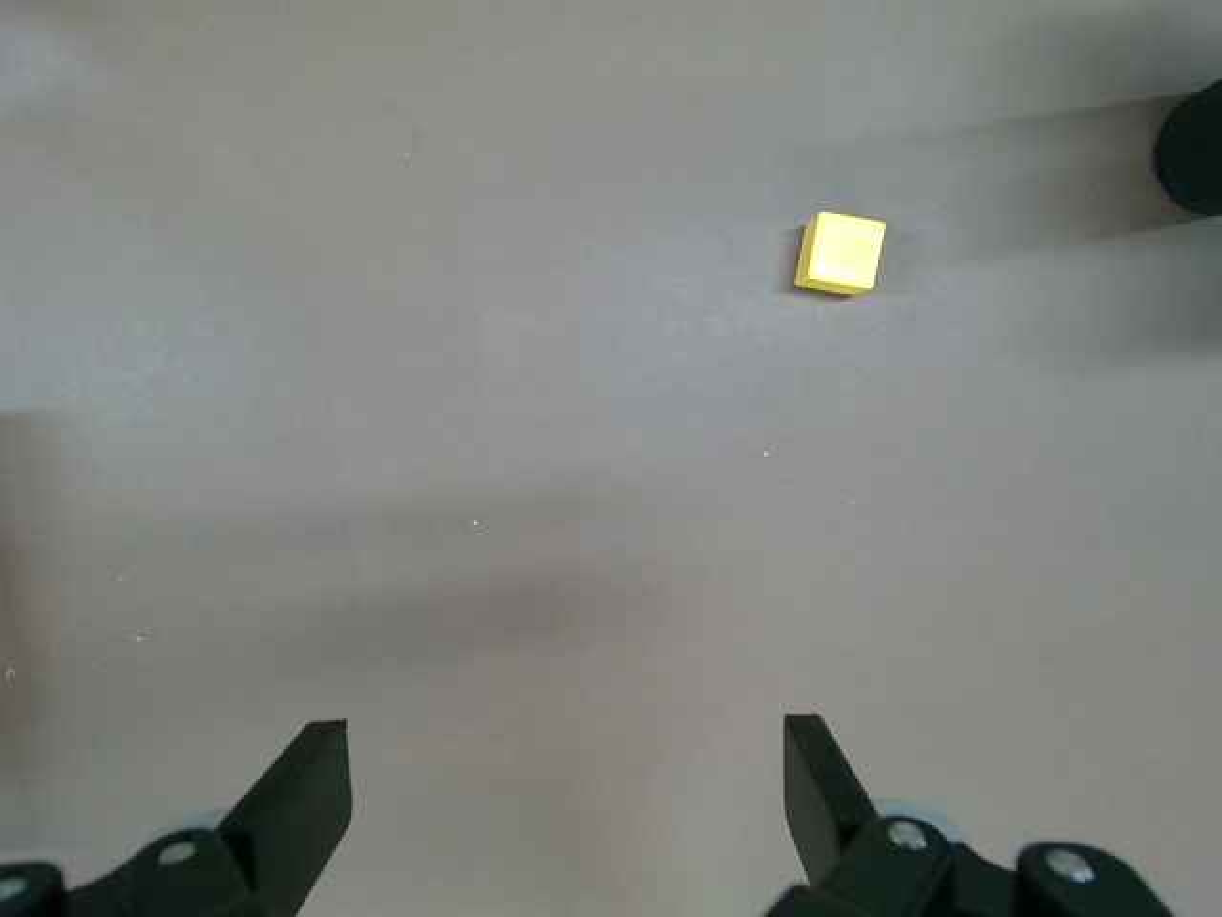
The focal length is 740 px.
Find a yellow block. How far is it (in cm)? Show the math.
Pixel: (842, 247)
Endpoints: (803, 246), (880, 261)
Size in the image = √((880 - 803)² + (261 - 246)²) = 78 px
Physical size ≈ 5.5 cm
Distance from the camera = focal length × physical size / size in the image = 740 × 5.5 / 78 = 52.2 cm
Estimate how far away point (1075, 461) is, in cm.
58.8
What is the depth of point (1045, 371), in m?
0.581
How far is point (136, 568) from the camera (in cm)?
62.8
